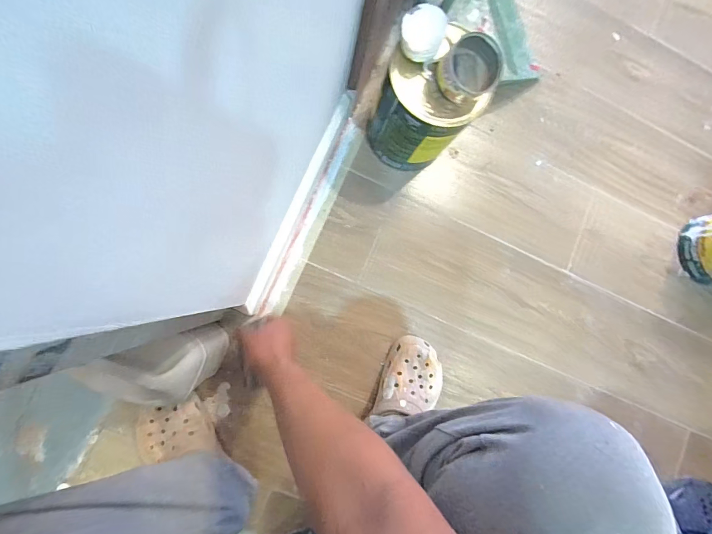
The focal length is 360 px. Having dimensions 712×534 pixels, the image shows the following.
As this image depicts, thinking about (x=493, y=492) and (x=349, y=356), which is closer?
(x=493, y=492)

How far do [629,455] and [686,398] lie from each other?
758mm

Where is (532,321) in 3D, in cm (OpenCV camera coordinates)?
(36.7, 11.3, 74.8)

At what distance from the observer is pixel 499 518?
0.264 m

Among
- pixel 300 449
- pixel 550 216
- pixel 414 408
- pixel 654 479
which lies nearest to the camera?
pixel 654 479

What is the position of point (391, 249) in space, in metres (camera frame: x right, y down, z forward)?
(0.070, -0.036, 0.718)

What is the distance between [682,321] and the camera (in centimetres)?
83.1

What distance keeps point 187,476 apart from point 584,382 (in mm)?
759

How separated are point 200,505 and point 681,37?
1.371 meters

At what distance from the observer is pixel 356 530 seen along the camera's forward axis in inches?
10.75

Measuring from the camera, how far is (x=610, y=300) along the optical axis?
75.5 cm

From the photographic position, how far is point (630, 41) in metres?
0.820

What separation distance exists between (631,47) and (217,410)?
3.863ft

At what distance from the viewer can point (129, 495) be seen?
0.421 meters

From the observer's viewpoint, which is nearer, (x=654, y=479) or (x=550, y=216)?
(x=654, y=479)

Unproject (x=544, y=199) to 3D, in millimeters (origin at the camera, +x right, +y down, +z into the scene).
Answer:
(398, -142, 758)

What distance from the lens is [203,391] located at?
25.38 inches

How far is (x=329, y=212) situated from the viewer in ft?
2.323

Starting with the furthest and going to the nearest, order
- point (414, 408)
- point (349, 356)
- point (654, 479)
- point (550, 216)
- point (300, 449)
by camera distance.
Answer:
point (550, 216) > point (349, 356) > point (414, 408) > point (300, 449) > point (654, 479)

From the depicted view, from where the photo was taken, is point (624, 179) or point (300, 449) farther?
point (624, 179)

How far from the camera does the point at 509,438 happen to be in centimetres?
29.5

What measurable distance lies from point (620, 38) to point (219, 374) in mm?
1144

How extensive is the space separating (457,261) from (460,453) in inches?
18.02
